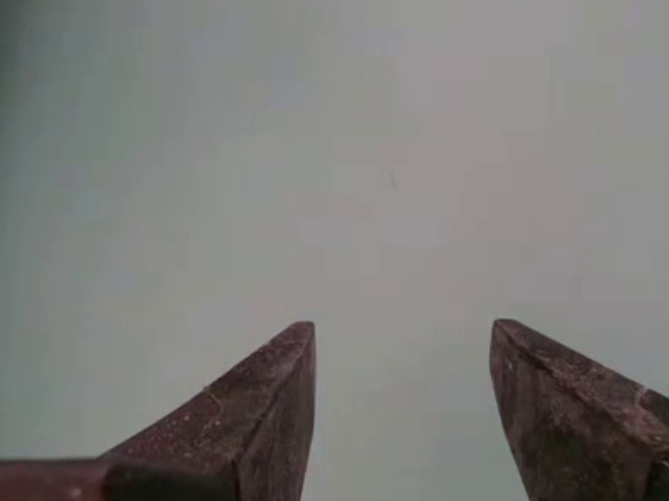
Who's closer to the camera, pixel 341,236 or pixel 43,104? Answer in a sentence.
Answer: Pixel 341,236 sits closer.
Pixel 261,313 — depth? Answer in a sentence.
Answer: Pixel 261,313 sits about 223 mm away.
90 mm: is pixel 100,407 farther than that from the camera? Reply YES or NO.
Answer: YES
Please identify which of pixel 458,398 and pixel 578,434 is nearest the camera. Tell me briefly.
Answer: pixel 578,434
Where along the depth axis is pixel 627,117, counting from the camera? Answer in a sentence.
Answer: It's 217 mm away.
